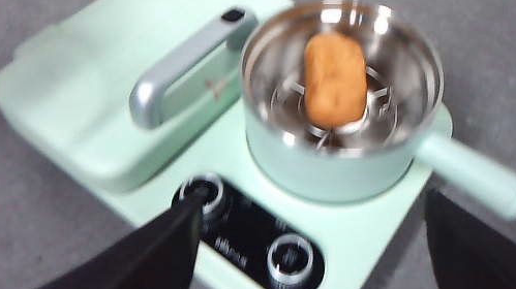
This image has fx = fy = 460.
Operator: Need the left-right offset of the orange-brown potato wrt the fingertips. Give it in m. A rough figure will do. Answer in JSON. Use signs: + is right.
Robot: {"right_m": 0.02}
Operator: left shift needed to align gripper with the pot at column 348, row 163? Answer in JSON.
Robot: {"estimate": false}
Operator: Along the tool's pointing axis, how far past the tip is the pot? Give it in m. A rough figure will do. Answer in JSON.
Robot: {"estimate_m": 0.18}
